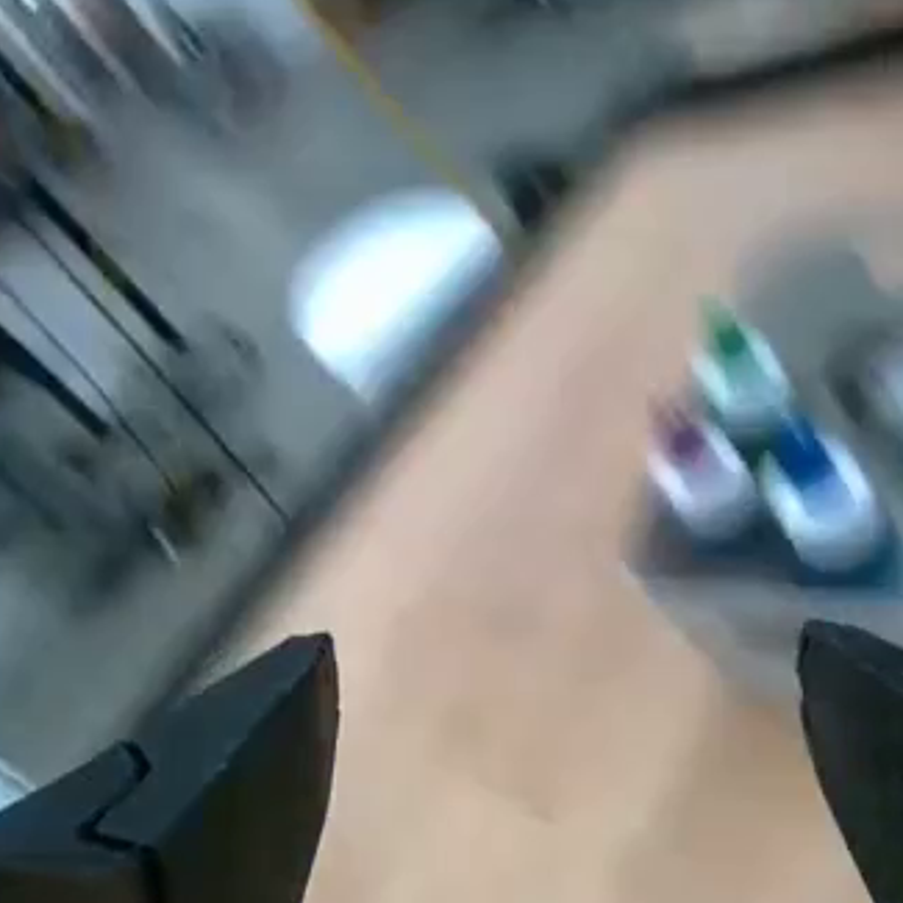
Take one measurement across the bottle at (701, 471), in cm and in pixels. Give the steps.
Physical size ≈ 2.9 cm
Edge pixels: (666, 507), (729, 444)
Size in pixels = √((729 − 666)² + (507 − 444)²) = 89 px
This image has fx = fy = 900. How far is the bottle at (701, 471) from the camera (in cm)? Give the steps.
Distance from the camera = focal length × physical size ÷ size in pixels = 900 × 2.9 ÷ 89 = 29.3 cm
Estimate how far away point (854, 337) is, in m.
0.41
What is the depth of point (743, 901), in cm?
29.9
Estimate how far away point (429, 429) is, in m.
0.61
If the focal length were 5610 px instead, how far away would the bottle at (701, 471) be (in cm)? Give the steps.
Distance from the camera = focal length × physical size ÷ size in pixels = 5610 × 2.9 ÷ 89 = 182.8 cm
